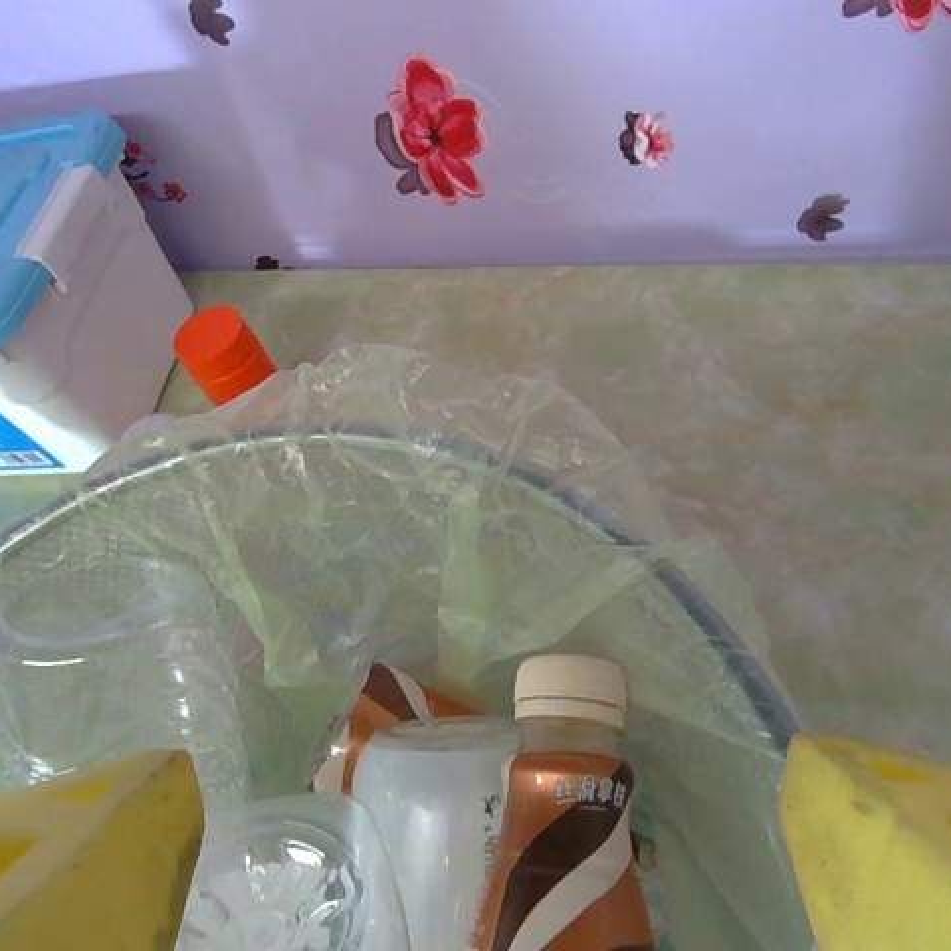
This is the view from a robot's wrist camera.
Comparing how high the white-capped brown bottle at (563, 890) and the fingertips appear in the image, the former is lower.
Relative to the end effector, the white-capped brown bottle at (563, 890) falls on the right.
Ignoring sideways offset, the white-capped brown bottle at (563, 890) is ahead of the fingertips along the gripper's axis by 2.4 in.
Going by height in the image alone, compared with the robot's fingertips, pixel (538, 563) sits higher.
